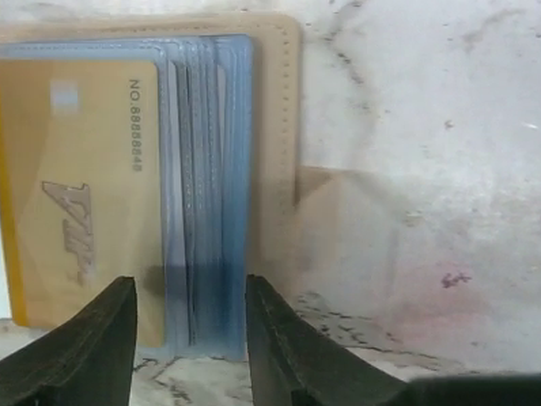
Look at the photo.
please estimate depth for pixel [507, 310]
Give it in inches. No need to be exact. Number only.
6

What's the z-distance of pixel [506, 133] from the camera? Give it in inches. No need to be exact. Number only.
6

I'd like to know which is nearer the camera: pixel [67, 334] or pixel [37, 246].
pixel [67, 334]

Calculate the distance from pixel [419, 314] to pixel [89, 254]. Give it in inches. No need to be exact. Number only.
4

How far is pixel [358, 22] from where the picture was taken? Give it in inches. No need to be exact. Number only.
6

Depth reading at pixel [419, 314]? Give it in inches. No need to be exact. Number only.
6

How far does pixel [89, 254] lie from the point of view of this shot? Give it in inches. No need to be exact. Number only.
6

